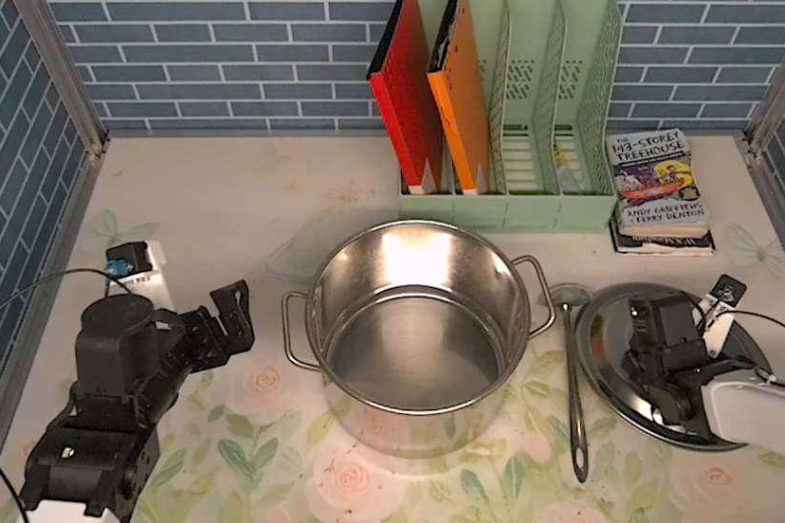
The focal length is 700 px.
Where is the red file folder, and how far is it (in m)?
(399, 73), 0.902 m
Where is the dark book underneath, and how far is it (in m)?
(703, 241), 1.068 m
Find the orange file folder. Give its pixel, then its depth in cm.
(452, 69), 90.5 cm
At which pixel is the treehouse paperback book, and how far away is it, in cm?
(658, 196), 108.9 cm
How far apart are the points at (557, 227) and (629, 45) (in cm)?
31.4
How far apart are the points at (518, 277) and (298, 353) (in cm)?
27.7
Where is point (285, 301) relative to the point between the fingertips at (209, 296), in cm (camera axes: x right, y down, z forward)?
7.9, 1.2, 3.9
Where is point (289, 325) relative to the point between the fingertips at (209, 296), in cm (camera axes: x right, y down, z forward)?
8.7, 3.6, 1.9
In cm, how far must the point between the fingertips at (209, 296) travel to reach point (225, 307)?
9.6
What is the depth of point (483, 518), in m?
0.831
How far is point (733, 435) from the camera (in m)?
0.639
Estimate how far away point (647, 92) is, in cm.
120.5
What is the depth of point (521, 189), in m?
1.157
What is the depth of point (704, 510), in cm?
84.3
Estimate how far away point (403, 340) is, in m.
0.986
